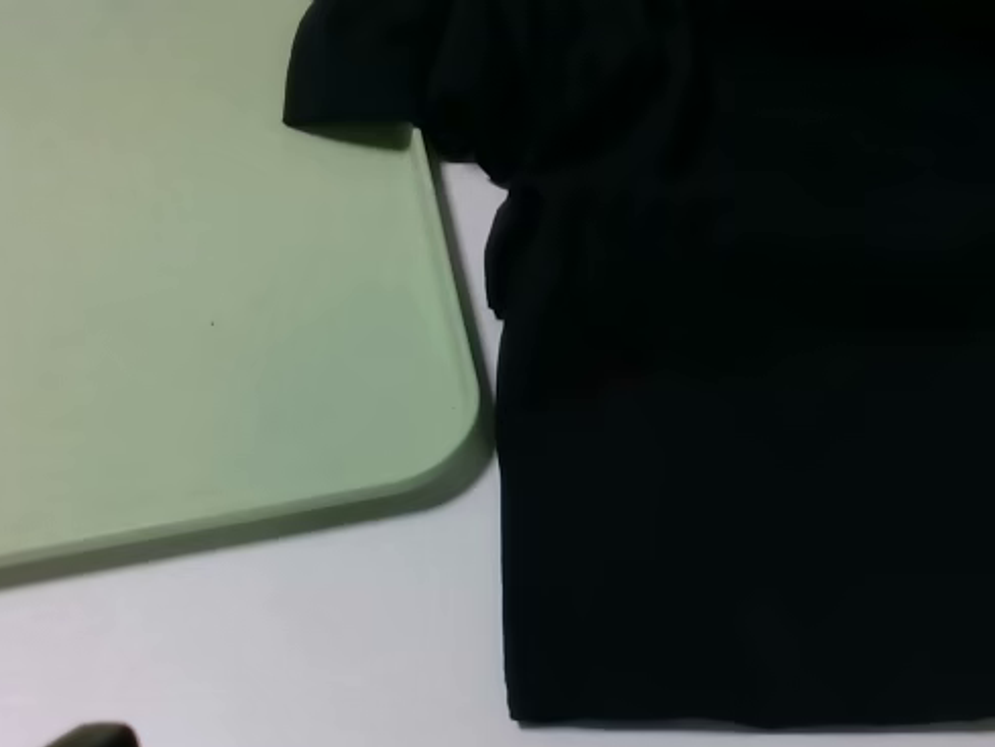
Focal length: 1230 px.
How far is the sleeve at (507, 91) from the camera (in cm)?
48.2
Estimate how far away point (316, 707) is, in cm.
37.3
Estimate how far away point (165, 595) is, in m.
0.390
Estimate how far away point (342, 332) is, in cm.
43.8
